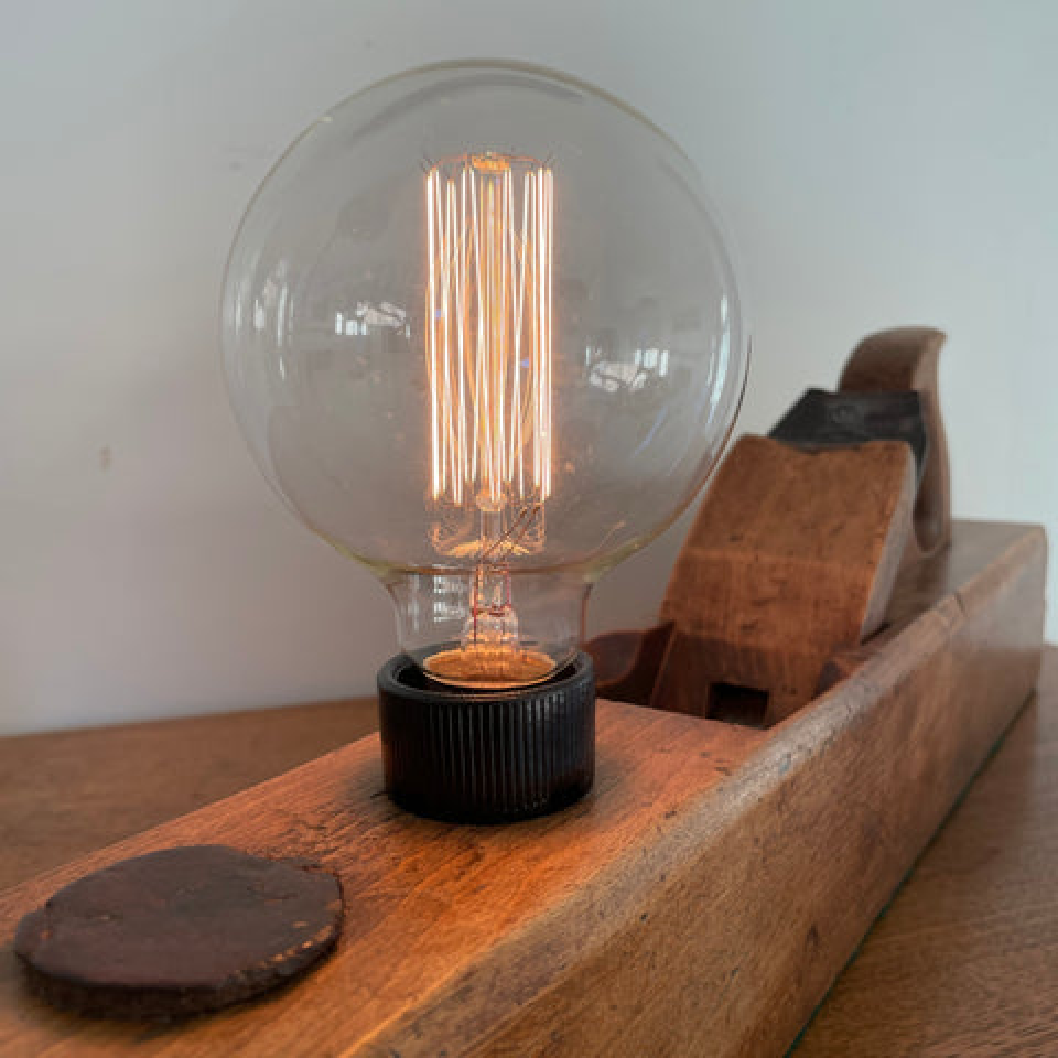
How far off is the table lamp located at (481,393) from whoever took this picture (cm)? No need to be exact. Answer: 38 cm
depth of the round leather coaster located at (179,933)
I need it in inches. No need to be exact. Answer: 12 in
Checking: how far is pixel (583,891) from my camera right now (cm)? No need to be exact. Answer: 34 cm
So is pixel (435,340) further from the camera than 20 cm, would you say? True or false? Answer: true
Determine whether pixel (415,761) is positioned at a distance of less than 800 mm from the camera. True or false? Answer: true
